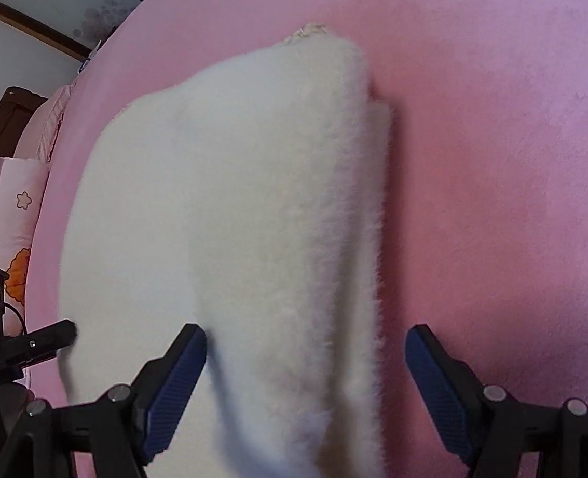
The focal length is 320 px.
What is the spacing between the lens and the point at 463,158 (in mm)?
116

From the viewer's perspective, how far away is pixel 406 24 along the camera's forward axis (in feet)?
0.49

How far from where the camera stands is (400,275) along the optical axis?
0.402 feet

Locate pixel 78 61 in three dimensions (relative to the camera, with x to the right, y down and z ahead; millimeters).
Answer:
(-1651, -1348, 1735)

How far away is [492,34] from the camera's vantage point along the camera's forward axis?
0.12 meters

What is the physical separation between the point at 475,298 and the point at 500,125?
7.3 centimetres

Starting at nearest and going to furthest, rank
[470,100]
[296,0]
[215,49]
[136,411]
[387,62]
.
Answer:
1. [136,411]
2. [470,100]
3. [387,62]
4. [296,0]
5. [215,49]

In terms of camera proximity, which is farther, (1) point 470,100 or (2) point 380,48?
(2) point 380,48

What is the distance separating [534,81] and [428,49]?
0.06m

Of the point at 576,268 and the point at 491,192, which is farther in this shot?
the point at 491,192

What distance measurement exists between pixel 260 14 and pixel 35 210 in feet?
3.44

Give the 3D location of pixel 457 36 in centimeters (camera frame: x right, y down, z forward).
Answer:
(8.6, -10.9, 12.8)

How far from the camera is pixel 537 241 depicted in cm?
9.2

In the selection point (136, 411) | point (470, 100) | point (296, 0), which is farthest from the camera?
point (296, 0)

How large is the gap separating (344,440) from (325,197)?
0.09m

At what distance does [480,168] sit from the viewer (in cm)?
11.1

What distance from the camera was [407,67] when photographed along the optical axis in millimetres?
143

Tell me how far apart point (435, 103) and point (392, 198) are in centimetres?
5.2

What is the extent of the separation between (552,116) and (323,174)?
0.340 feet

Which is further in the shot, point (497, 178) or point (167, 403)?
point (497, 178)

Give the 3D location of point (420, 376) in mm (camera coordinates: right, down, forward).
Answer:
(41, 45, 92)

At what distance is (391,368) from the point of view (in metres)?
0.12

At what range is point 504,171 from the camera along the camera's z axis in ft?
0.34
